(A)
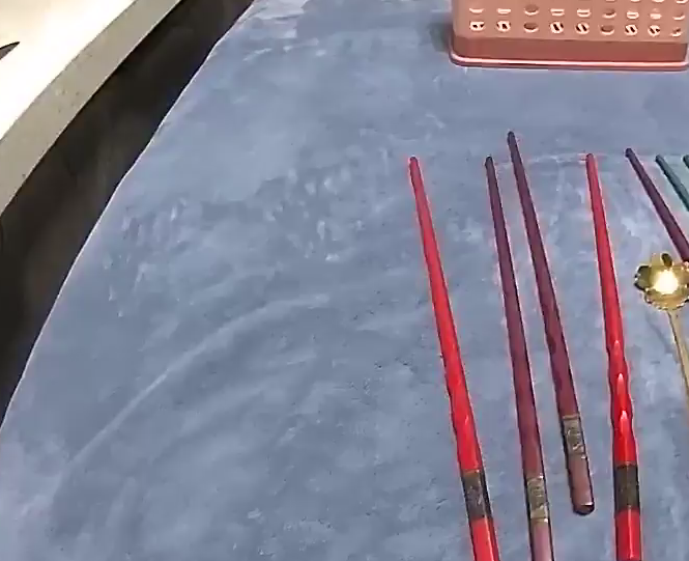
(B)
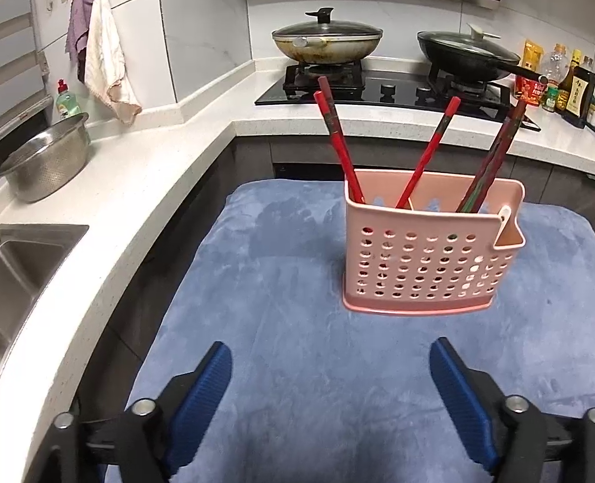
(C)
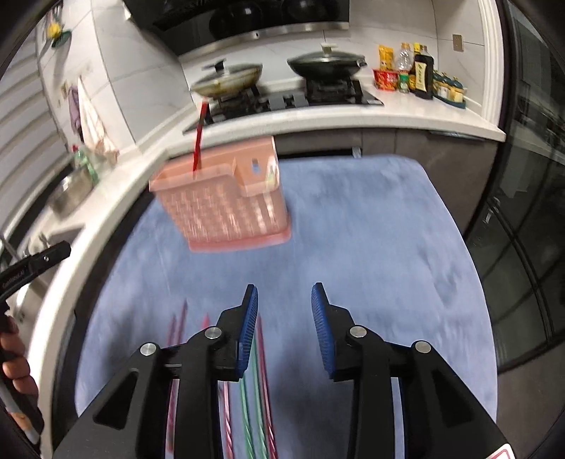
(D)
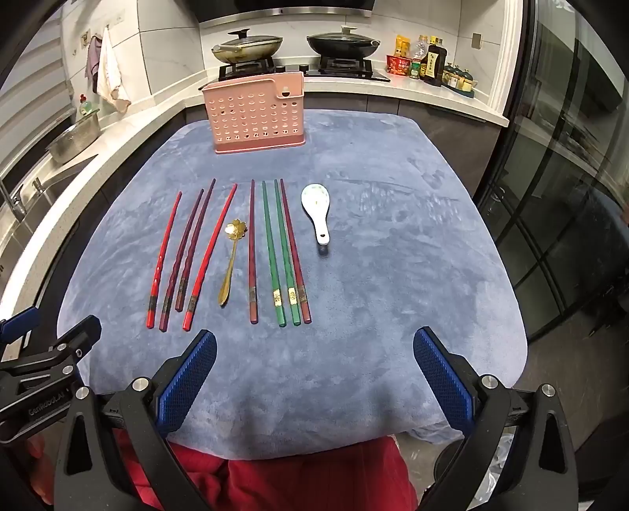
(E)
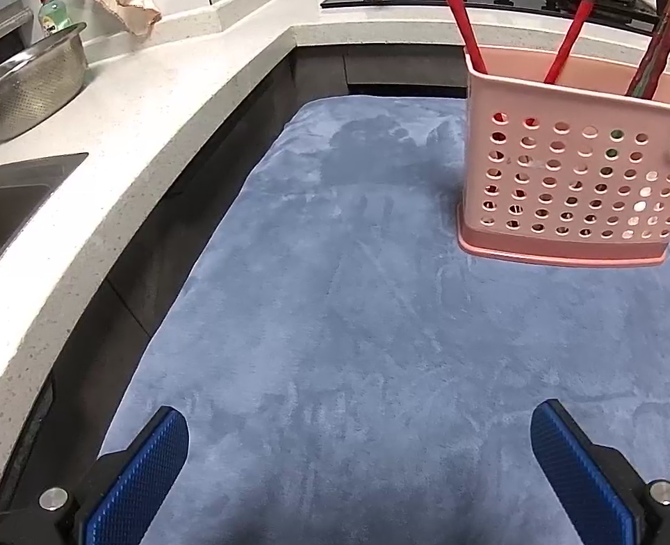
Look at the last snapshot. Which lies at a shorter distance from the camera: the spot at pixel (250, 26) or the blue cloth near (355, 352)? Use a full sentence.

Measured from the camera, the closer of the spot at pixel (250, 26) and the blue cloth near (355, 352) is the blue cloth near (355, 352).

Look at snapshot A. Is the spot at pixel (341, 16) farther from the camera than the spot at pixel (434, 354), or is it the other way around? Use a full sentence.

When the spot at pixel (341, 16) and the spot at pixel (434, 354) are compared by camera distance, the farther is the spot at pixel (341, 16).

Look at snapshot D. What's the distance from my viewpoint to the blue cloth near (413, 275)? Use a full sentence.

Seen from the camera, the blue cloth near (413, 275) lies at a depth of 26.2 centimeters.

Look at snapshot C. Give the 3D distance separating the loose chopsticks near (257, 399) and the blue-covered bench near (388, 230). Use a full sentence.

The blue-covered bench near (388, 230) lies at a distance from the loose chopsticks near (257, 399) of about 30.6 centimeters.

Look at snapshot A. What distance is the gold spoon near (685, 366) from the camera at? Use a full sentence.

The image puts the gold spoon near (685, 366) at a depth of 24.7 centimeters.

